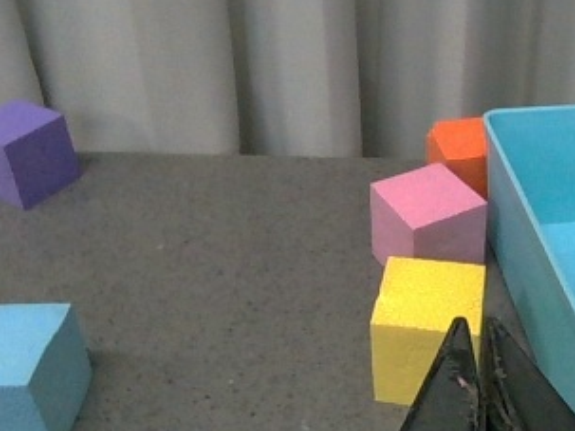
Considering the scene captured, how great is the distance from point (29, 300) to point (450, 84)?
0.374 m

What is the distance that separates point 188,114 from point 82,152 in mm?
112

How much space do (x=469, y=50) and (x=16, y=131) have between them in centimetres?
37.5

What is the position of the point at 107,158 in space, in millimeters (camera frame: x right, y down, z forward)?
(-160, -53, 710)

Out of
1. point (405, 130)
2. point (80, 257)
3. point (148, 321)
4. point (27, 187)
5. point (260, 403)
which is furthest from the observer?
point (405, 130)

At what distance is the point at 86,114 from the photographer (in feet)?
2.369

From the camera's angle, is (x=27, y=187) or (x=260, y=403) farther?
(x=27, y=187)

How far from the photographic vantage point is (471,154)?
1.806 feet

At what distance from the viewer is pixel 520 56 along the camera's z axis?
667mm

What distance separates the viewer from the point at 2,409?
413 mm

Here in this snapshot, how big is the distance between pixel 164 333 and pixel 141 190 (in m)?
0.184

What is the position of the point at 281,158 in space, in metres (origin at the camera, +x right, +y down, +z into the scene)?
(-0.004, -0.052, 0.688)

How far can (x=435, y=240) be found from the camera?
491 mm

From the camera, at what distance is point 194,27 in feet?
2.081

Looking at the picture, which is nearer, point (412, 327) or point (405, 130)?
point (412, 327)

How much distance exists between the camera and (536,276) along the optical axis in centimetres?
42.4

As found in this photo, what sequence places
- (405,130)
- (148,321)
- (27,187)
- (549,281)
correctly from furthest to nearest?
1. (405,130)
2. (27,187)
3. (148,321)
4. (549,281)

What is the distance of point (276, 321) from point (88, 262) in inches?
6.28

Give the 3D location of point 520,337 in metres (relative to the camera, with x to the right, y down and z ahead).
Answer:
(0.150, 0.078, 0.474)

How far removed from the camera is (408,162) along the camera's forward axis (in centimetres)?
67.9

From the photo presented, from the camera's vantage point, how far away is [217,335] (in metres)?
0.508

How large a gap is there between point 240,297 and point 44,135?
23.0cm

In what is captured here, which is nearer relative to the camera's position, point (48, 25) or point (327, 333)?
point (327, 333)
